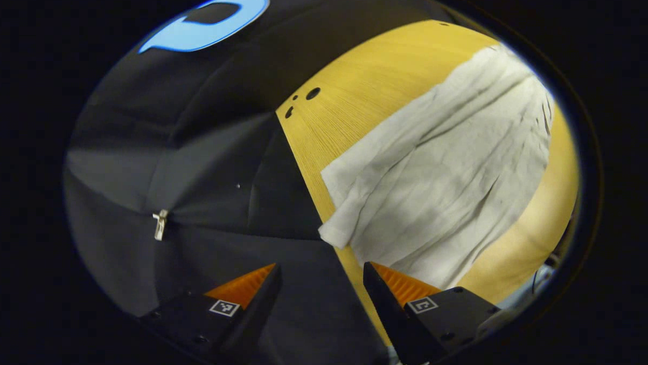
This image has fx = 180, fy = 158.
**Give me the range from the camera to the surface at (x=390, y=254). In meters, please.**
Around 0.171 m.

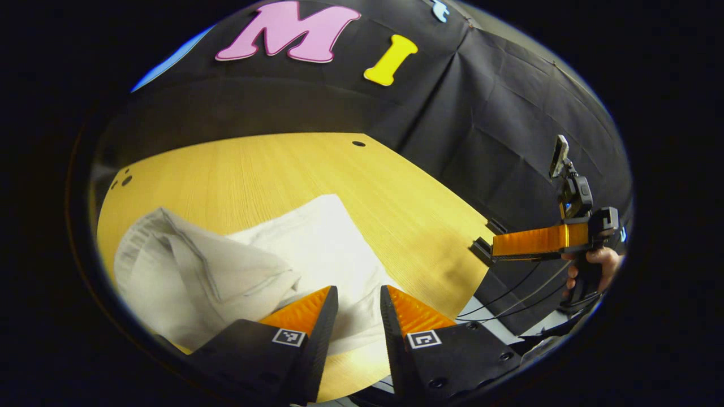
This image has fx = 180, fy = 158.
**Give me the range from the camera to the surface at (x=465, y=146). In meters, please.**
Around 0.804 m.

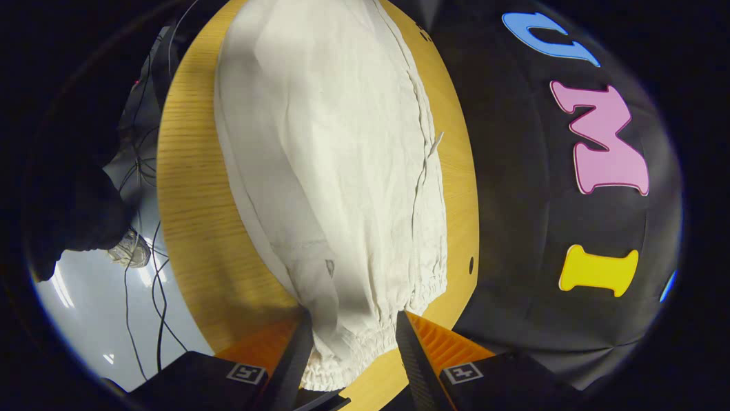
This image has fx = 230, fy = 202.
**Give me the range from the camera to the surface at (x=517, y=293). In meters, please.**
Around 0.576 m.

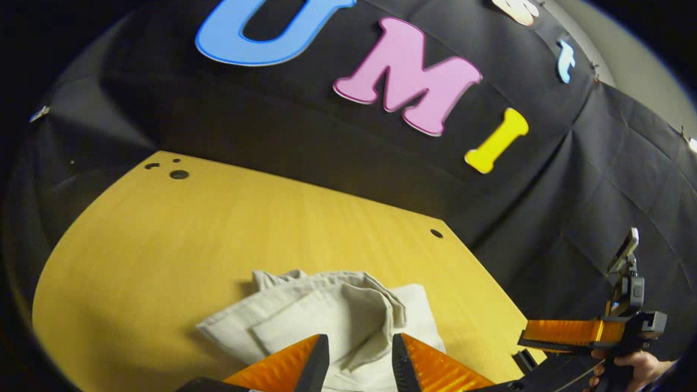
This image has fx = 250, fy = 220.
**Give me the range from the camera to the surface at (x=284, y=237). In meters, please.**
Around 0.495 m.

